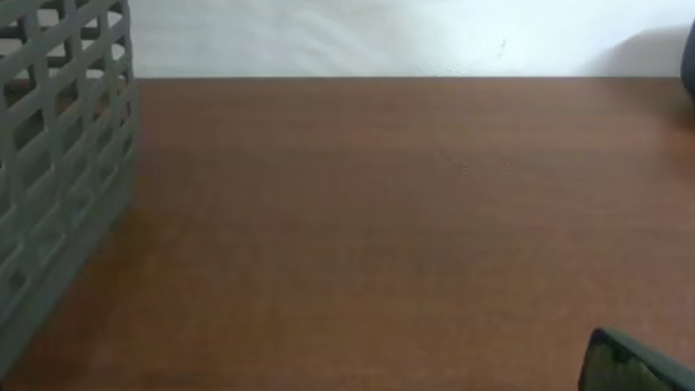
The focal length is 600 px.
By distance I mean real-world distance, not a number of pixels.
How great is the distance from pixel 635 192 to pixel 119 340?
0.365 meters

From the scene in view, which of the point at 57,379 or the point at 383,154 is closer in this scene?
the point at 57,379

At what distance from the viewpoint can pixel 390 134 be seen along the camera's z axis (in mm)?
520

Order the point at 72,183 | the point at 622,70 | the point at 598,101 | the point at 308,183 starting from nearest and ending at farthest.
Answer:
1. the point at 72,183
2. the point at 308,183
3. the point at 598,101
4. the point at 622,70

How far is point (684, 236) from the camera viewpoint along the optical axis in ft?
1.334

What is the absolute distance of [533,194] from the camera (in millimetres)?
446

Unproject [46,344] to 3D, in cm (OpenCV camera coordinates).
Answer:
(-16.7, 8.3, 32.0)

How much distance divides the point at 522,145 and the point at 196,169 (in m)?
0.269

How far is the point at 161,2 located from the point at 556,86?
1.352ft

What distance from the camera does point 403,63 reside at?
626 mm

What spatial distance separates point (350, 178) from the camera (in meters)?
0.464

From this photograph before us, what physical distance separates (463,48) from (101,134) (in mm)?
392

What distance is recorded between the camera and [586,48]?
0.615m

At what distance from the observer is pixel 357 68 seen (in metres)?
0.631

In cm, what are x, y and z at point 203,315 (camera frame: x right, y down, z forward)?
(-8.3, 6.9, 34.2)

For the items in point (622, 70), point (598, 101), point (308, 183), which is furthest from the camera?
point (622, 70)

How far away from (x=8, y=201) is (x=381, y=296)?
0.208 meters

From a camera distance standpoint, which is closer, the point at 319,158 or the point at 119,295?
the point at 119,295

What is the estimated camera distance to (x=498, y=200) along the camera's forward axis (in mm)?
439

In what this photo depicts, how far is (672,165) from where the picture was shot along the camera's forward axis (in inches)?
18.88

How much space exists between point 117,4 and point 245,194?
0.163m

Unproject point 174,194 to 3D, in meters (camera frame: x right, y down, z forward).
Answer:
(-0.132, -0.001, 0.443)

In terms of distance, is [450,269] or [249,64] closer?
[450,269]
